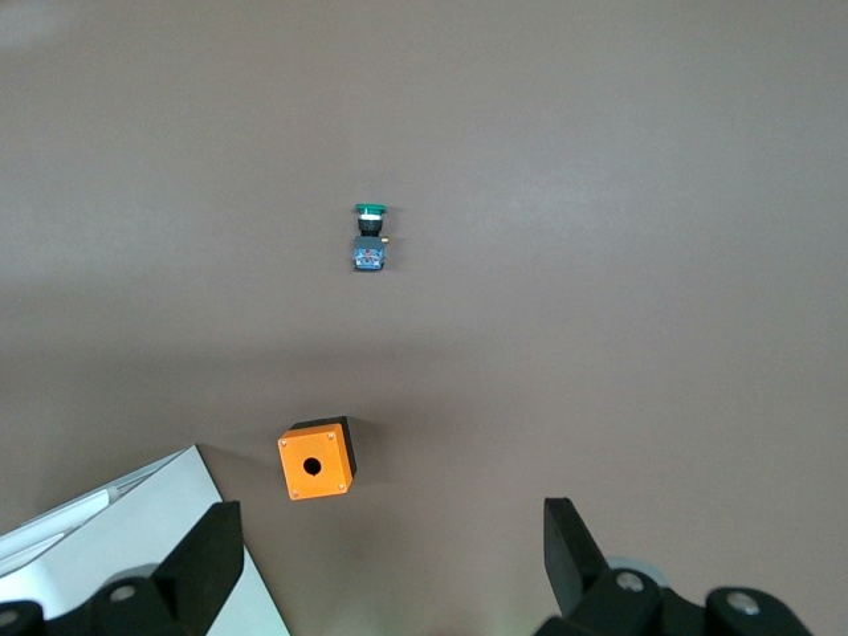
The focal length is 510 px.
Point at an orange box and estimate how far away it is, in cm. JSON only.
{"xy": [316, 451], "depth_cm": 61.2}
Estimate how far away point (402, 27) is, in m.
0.605
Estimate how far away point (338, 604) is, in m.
0.705
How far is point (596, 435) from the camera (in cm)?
65.1
